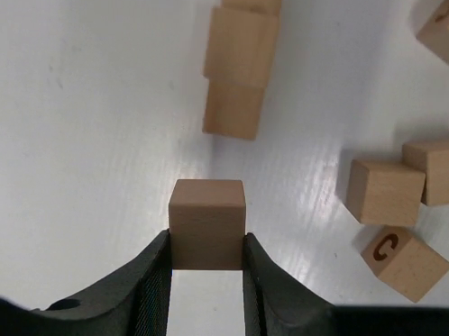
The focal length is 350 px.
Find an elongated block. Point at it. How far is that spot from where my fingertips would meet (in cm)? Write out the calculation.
Where the fingertips would meet: at (208, 239), depth ~ 14.9 cm
Elongated block: at (397, 256), depth ~ 19.1 cm
Ahead = object depth - fingertip depth = 19.1 - 14.9 = 4.2 cm
Right of the fingertips ~ 10.1 cm
Down from the fingertips ~ 1.4 cm
Total distance = sqrt(ahead**2 + right**2 + down**2) = sqrt(4.2**2 + 10.1**2 + 1.4**2) = 11.0 cm
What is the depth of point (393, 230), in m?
0.206
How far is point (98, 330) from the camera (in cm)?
6.1
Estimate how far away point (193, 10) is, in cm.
19.0
